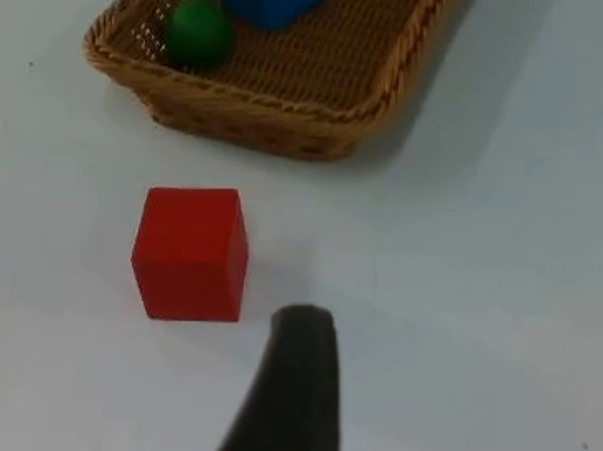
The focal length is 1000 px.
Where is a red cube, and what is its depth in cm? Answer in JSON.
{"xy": [191, 251], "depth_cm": 47.7}
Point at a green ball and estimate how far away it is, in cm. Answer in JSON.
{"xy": [200, 35], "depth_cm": 61.1}
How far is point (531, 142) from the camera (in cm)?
58.0
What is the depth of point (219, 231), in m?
0.485
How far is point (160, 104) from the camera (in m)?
0.591
